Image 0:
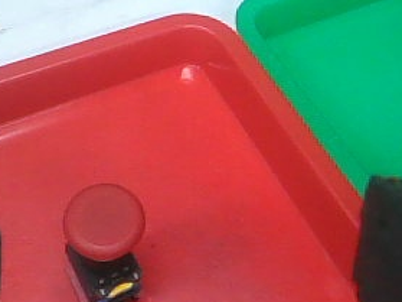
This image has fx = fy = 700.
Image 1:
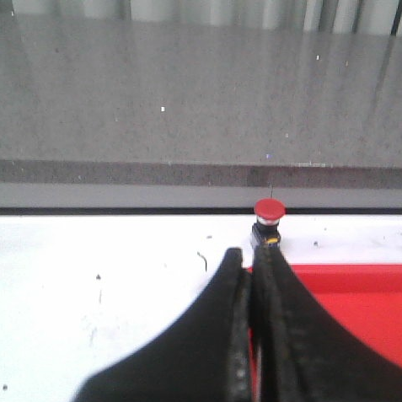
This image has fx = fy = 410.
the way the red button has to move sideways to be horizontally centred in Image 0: right.
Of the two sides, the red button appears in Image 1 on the right.
